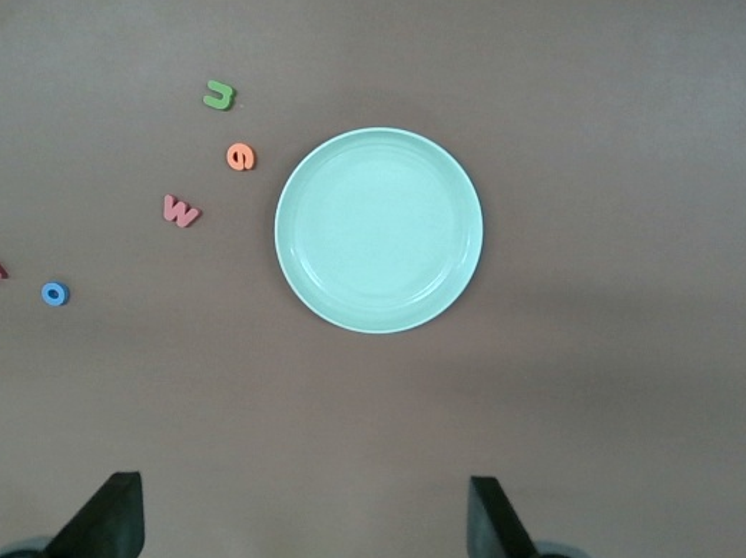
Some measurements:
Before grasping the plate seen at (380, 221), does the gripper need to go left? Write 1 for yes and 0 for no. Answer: 0
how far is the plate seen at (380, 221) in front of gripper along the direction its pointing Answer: 39.4 cm
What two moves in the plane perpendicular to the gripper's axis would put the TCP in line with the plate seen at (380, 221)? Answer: 4.7 cm to the right, then 8.0 cm up
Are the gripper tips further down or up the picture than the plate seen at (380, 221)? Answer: down
